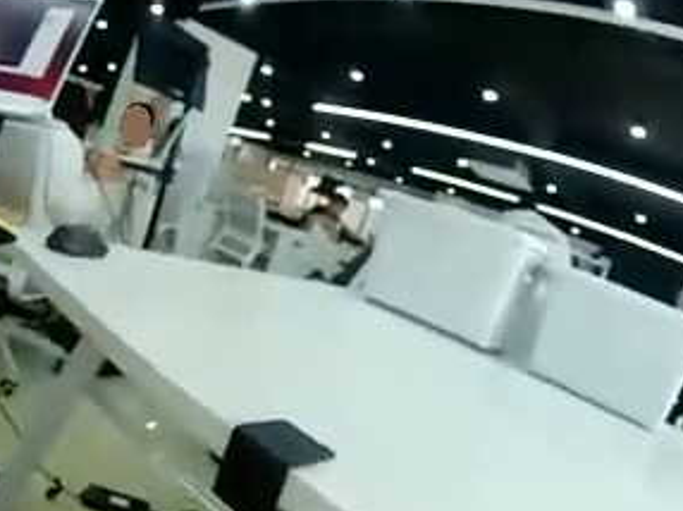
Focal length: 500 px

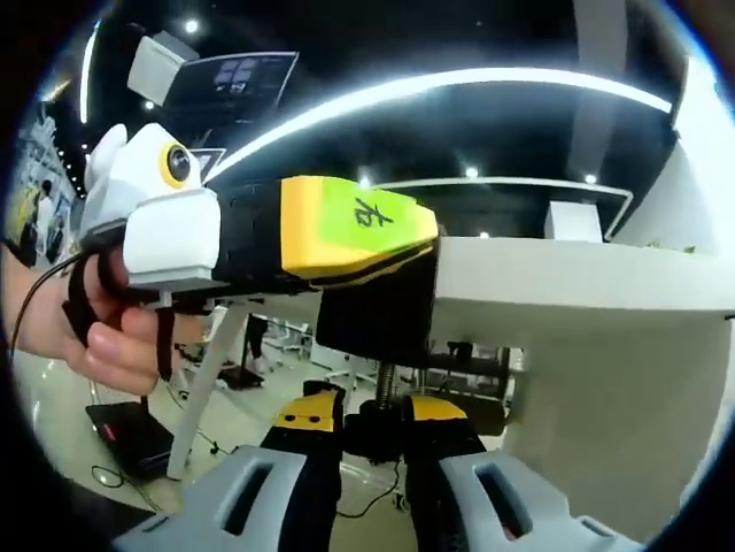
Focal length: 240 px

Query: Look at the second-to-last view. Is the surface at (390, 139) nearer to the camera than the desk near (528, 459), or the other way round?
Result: desk near (528, 459)
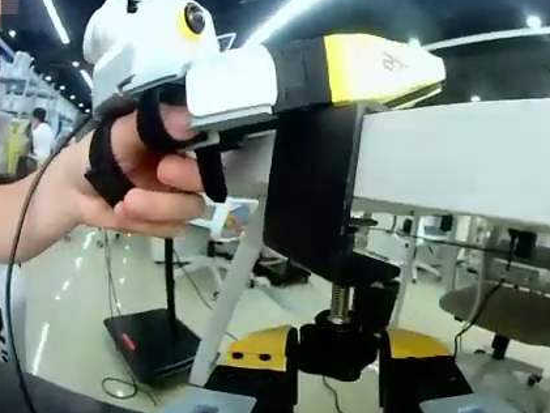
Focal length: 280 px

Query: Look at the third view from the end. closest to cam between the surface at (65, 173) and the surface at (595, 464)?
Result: surface at (595, 464)
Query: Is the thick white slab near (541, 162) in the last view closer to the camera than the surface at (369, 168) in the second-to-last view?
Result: Yes.
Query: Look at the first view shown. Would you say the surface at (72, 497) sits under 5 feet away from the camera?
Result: Yes.
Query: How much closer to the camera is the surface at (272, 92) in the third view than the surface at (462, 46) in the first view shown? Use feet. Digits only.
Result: 13.1
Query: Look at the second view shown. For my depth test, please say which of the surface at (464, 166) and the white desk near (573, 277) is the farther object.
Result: surface at (464, 166)
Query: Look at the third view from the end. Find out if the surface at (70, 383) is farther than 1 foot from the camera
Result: Yes.
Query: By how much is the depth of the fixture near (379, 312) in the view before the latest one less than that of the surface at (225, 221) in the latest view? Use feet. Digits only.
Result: 4.8
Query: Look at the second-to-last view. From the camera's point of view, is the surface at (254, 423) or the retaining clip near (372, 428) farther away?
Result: surface at (254, 423)
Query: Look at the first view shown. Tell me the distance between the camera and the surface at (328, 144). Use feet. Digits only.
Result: 17.1
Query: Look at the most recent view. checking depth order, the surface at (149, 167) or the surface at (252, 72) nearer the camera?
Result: surface at (252, 72)
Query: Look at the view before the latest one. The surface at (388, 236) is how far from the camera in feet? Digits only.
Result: 0.2
